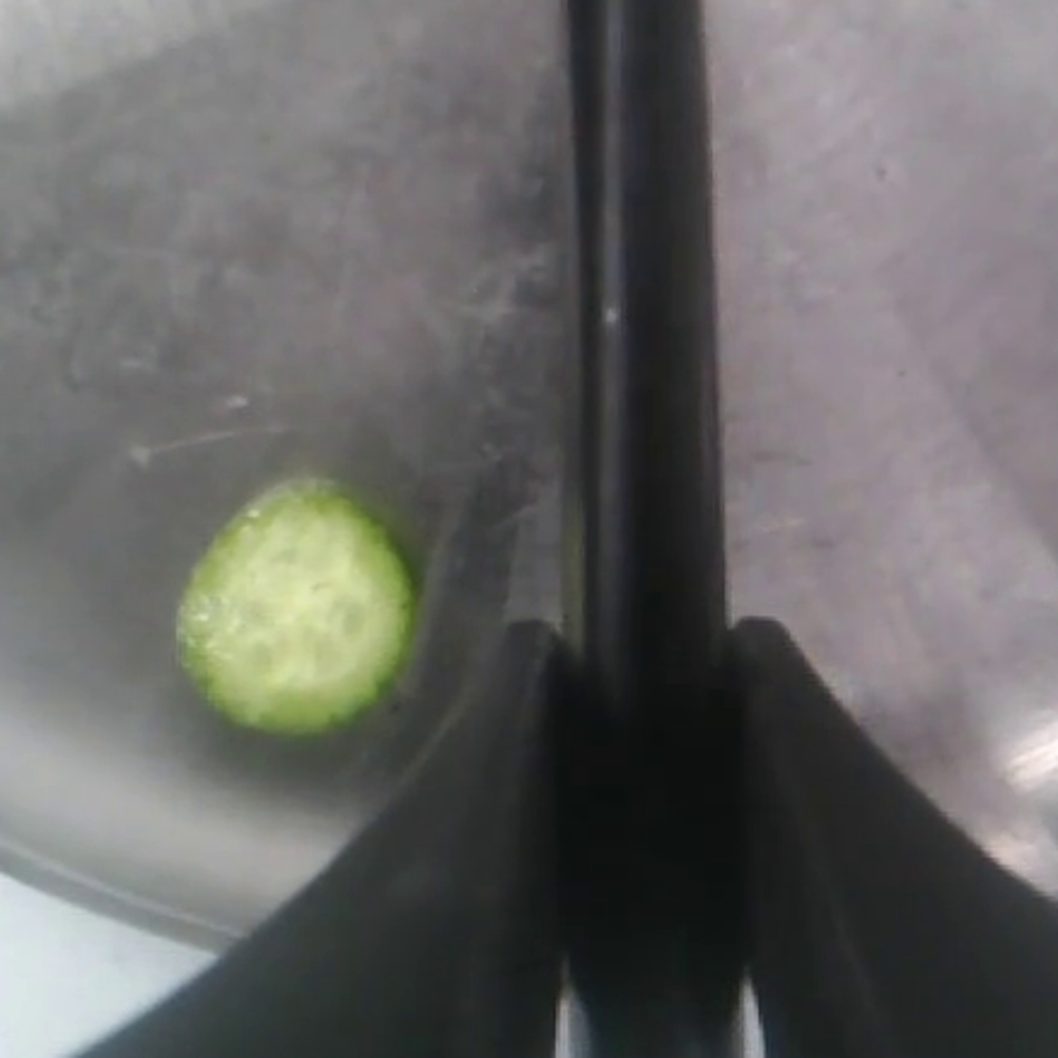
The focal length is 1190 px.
From the viewpoint of this photo, the black knife at pixel (641, 298) is eleven centimetres away.
For the cut round slice at pixel (295, 605), the width is three centimetres.
